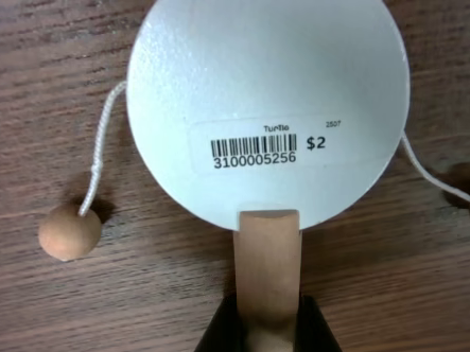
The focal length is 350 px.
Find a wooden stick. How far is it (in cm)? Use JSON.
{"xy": [266, 240], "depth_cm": 7.0}
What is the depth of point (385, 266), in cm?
9.6
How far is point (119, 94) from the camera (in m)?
0.067
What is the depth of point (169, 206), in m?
0.080
